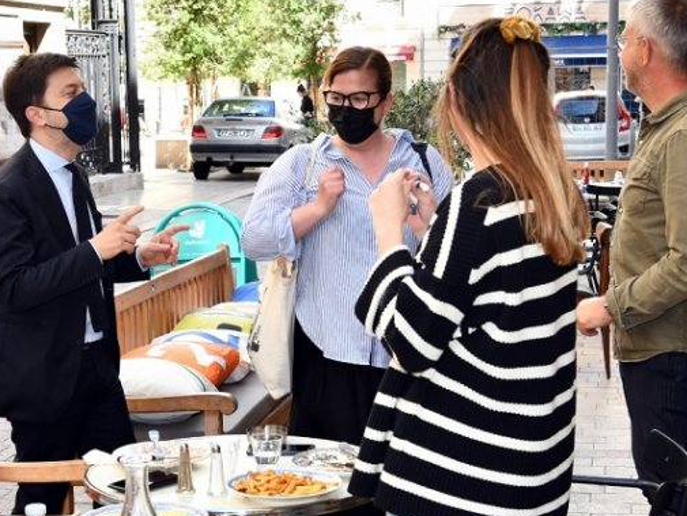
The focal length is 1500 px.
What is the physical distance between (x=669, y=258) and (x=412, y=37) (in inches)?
1795

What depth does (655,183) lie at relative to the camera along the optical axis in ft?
14.2

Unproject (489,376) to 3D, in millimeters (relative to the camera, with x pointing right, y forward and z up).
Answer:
(302, 3146, -247)

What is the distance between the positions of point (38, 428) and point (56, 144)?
0.96 meters

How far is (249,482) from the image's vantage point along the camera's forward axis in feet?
14.3

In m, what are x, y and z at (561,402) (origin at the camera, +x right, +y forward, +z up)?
(0.46, 3.25, -0.31)

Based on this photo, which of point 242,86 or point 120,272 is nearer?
point 120,272

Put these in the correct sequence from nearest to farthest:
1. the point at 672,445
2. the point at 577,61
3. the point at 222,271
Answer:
the point at 672,445, the point at 222,271, the point at 577,61

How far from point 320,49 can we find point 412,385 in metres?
38.8

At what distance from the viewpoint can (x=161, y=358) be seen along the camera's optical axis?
6656 mm

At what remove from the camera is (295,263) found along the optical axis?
5.10 metres

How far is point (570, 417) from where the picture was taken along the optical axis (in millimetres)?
3321

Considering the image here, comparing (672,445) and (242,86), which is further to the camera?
(242,86)

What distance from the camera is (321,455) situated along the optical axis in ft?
15.5

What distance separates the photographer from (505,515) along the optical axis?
3183mm

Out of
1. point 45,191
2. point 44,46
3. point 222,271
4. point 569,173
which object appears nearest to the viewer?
point 569,173

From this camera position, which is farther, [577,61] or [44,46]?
[577,61]

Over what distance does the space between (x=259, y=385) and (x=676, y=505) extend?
388 cm

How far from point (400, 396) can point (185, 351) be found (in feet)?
12.4

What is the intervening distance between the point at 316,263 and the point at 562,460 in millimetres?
1873

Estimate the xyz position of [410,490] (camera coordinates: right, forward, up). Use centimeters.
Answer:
(14, 320, -50)

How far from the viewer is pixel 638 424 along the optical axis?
443 cm

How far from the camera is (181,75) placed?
37.9 meters
